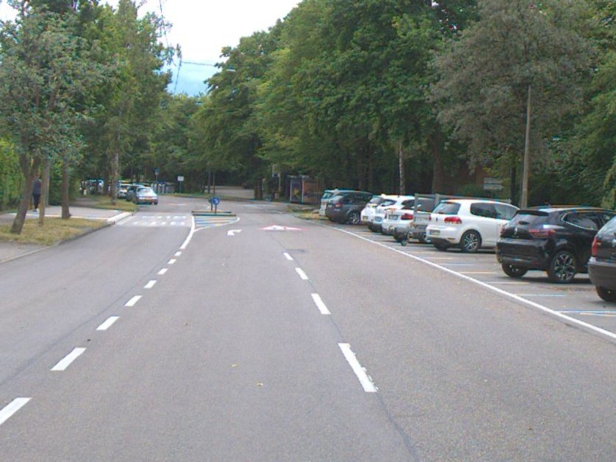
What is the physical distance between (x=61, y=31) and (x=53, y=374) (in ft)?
78.2

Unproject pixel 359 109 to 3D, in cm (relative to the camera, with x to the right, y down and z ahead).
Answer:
(236, -533, 5422)

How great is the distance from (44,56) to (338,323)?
60.3 ft

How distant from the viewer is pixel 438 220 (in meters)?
34.4

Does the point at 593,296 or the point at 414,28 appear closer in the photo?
the point at 593,296

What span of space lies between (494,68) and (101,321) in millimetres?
30238

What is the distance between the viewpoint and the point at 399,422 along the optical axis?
8405mm

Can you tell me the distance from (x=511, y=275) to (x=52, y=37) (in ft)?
46.3

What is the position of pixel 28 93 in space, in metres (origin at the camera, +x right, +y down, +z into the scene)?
(-7.37, -3.46, 31.13)

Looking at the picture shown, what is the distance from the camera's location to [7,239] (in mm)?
30894

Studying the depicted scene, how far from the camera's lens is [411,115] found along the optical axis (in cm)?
6281

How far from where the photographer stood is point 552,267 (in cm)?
2252

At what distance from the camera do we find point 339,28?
58.0m

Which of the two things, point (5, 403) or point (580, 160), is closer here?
point (5, 403)

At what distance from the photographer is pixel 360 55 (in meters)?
54.1

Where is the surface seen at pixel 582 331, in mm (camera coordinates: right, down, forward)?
(3255, 1128, 14062)

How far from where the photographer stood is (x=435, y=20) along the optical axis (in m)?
53.8

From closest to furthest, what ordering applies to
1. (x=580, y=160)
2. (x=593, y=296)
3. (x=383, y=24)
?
(x=593, y=296) < (x=580, y=160) < (x=383, y=24)

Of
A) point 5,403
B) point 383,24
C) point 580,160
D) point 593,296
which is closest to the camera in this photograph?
point 5,403

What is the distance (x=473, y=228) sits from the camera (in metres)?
34.0

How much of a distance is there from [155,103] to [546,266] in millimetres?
56194

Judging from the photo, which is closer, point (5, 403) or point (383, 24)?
point (5, 403)

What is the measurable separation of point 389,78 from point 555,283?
32.2 meters
